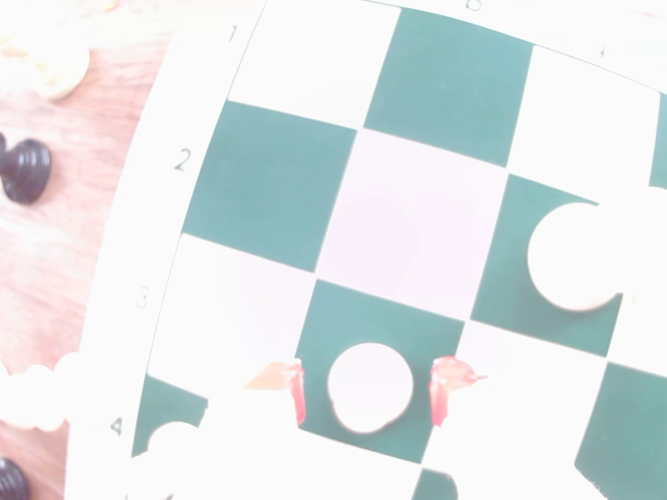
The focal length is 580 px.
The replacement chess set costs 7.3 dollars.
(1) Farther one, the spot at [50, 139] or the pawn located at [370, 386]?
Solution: the spot at [50, 139]
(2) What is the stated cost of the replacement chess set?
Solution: 7.3 dollars
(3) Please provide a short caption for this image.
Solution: Overexposed overhead view of a chessboard
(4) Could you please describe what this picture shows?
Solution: The picture shows a bright, washed-out view from above of a green and white chessboard with pale pieces on it, reddish gripper tips on either side of one piece, and further light and dark pieces on a wooden surface to the left.
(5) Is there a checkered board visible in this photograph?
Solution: Yes, a checkered board is visible.
